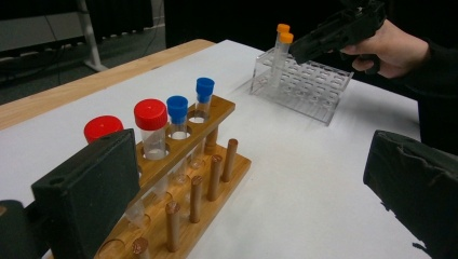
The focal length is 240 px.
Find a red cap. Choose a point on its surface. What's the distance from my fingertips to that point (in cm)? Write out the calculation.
Where the fingertips would meet: pixel (248, 145), depth ≈ 11.4 cm
Red cap: pixel (150, 110), depth ≈ 15.0 cm
Forward = object depth − fingertip depth = 15.0 − 11.4 = 3.6 cm
Right of the fingertips ≈ -6.0 cm
Down from the fingertips ≈ -2.0 cm
Total distance = √(forward² + right² + down²) = √(3.6² + (-6.0)² + (-2.0)²) = 7.3 cm
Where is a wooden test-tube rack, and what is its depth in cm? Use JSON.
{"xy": [117, 246], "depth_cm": 19.2}
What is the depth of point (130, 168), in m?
0.083
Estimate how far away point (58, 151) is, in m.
0.286
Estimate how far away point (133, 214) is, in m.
0.186
